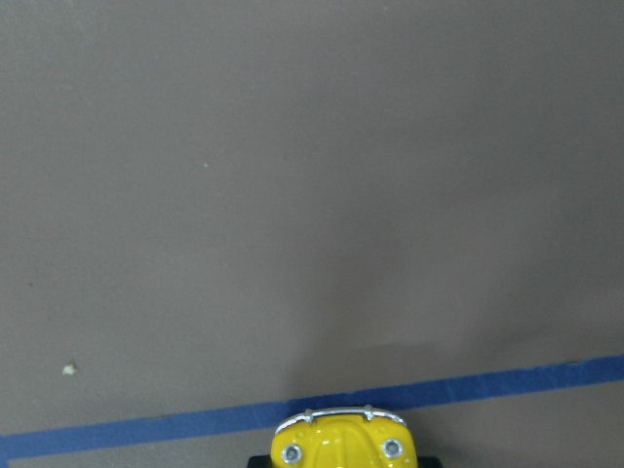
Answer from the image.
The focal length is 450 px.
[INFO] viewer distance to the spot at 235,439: 6.6in
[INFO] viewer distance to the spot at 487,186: 6.0in
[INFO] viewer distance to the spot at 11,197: 5.9in
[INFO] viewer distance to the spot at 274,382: 6.5in
